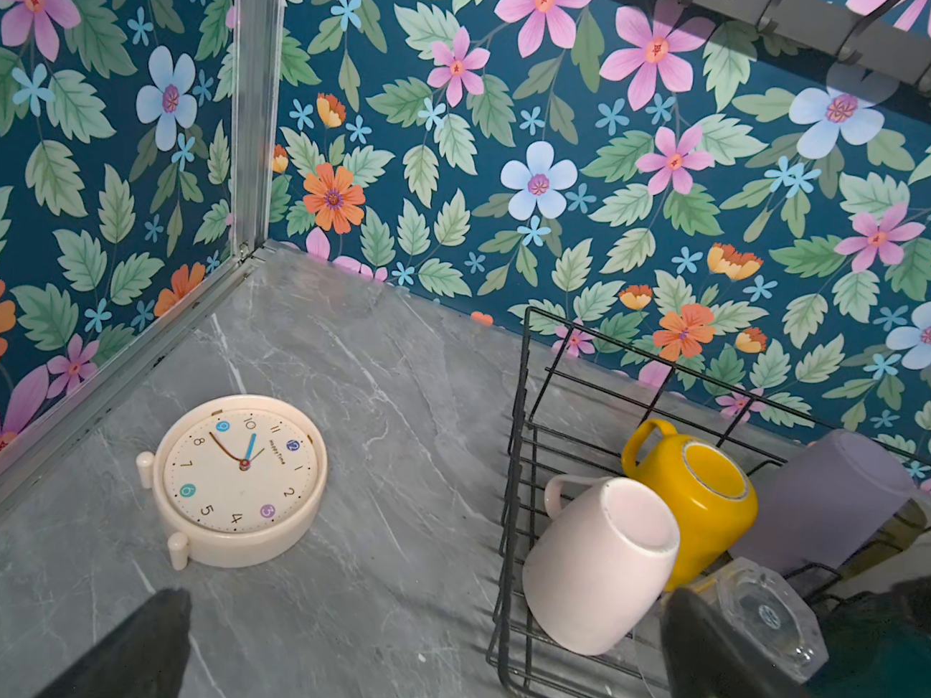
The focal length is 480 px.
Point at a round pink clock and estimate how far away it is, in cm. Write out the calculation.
Location: (237, 481)
Opposite edges: (210, 400), (268, 560)
Size in the image = √((268 − 210)² + (560 − 400)²) = 170 px
True size ≈ 13.1 cm
Distance = focal length × true size ÷ size in the image = 480 × 13.1 ÷ 170 = 37.0 cm
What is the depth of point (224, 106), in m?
0.563
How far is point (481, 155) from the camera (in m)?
0.578
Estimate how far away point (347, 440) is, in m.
0.450
